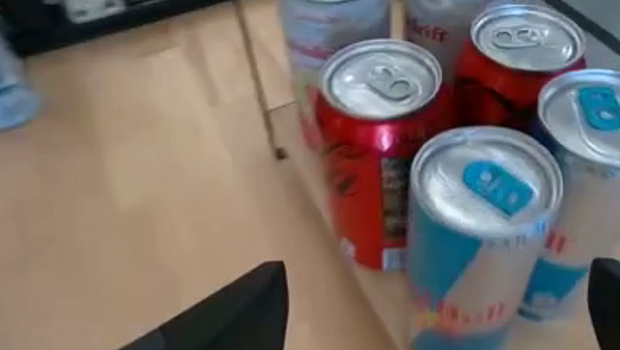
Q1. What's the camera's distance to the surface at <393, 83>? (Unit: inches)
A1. It's about 9.0 inches away.

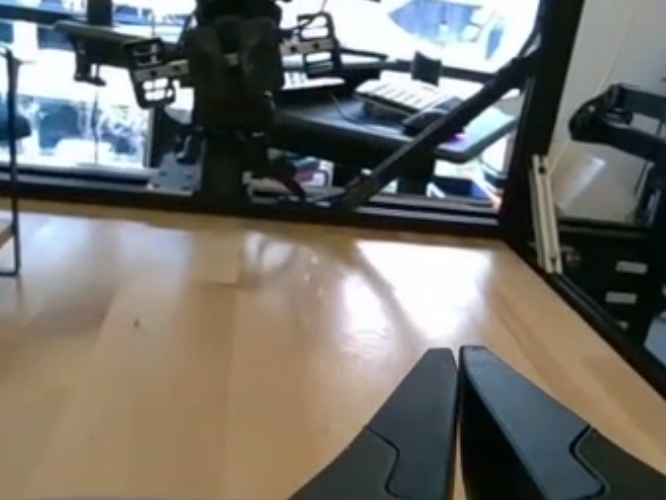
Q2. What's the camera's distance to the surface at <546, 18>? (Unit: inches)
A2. It's about 28.0 inches away.

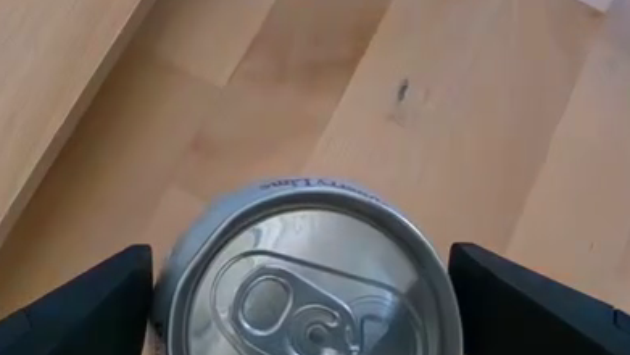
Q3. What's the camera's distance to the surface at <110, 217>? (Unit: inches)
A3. It's about 8.2 inches away.

